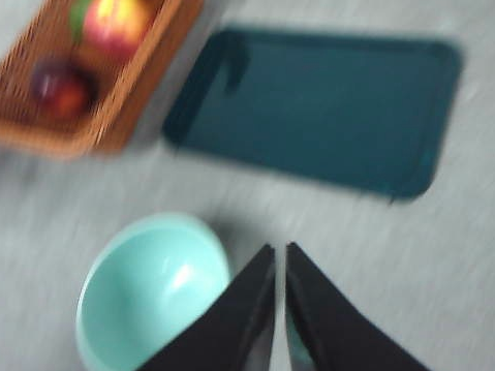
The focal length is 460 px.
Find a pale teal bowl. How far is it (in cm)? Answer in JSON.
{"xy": [160, 273], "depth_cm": 39.3}
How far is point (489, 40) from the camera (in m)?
0.41
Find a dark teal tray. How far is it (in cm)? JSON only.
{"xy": [348, 112], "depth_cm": 41.7}
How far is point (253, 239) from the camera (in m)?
0.39
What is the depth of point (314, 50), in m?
0.46
